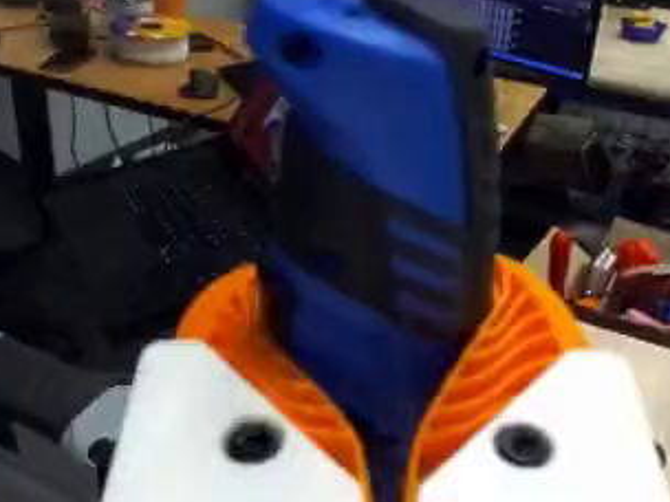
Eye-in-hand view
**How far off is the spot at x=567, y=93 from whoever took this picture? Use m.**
Roughly 2.103 m.

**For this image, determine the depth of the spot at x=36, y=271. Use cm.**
Its depth is about 238.7 cm.

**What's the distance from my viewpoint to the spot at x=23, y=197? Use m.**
It's about 1.928 m away.

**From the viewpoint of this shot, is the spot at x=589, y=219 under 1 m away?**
Nope

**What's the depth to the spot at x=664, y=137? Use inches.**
126.7 in or so.

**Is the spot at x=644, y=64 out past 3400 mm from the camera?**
Nope

